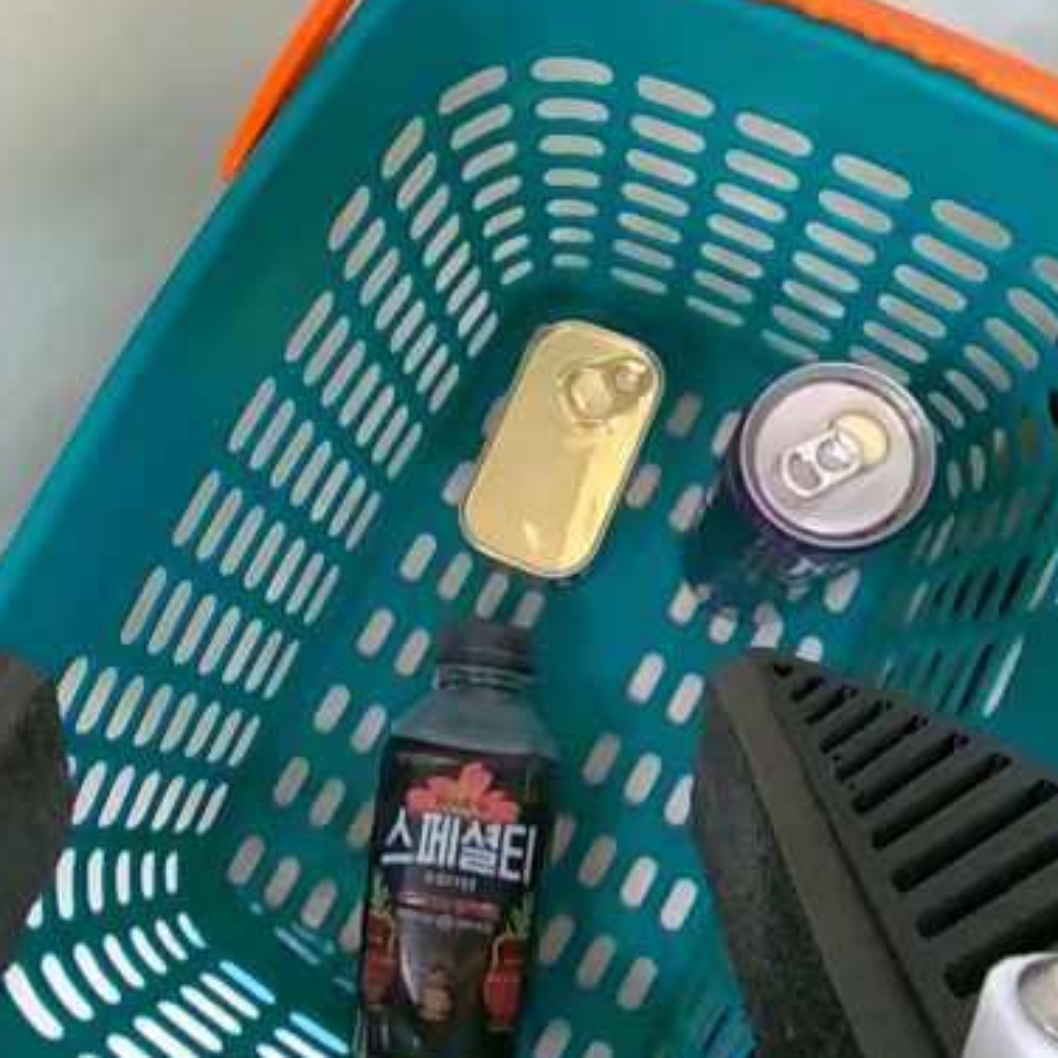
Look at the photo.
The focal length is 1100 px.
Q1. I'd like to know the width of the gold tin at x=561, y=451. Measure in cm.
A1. 5.3 centimeters.

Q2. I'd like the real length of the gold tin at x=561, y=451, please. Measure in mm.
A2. 101 millimeters.

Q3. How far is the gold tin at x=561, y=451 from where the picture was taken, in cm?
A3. 42.7 centimeters.

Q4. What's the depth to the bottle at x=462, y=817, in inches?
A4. 15.2 inches.

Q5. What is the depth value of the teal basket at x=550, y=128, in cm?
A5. 38.3 centimeters.

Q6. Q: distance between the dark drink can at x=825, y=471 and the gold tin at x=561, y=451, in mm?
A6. 134 millimeters.

